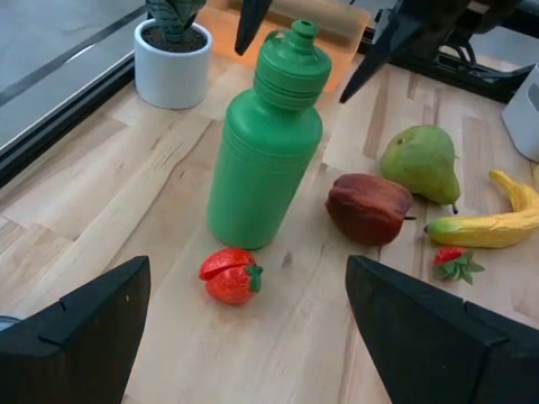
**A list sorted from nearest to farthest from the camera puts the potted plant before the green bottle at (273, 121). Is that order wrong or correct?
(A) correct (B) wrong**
B

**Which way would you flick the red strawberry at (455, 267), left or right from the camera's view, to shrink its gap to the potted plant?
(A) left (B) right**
A

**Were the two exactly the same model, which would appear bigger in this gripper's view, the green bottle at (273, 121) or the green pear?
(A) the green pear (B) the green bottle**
B

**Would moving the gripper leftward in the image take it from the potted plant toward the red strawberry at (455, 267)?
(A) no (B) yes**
A

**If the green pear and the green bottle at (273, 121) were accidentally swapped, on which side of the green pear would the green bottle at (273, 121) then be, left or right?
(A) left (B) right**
B

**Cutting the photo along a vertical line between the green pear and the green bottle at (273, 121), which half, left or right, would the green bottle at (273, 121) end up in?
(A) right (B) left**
B

